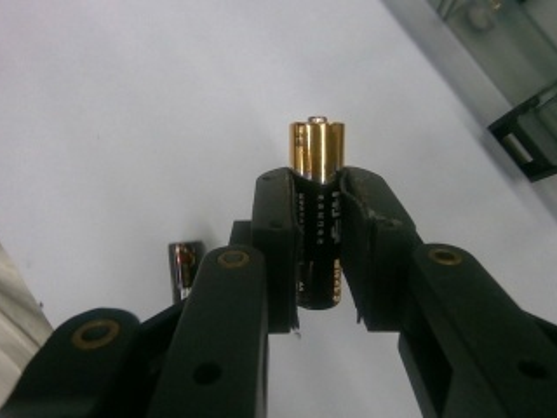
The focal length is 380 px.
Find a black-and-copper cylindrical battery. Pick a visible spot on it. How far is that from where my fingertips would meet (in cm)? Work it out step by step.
Where the fingertips would meet: at (318, 230), depth ≈ 11.2 cm
Black-and-copper cylindrical battery: at (315, 134), depth ≈ 9.9 cm
Forward = object depth - fingertip depth = 9.9 - 11.2 = -1.3 cm
Right of the fingertips ≈ -0.2 cm
Down from the fingertips ≈ -2.6 cm
Distance = √(forward² + right² + down²) = √((-1.3)² + (-0.2)² + (-2.6)²) = 2.9 cm
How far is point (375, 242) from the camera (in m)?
0.077
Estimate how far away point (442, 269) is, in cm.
7.1
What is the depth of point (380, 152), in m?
0.154
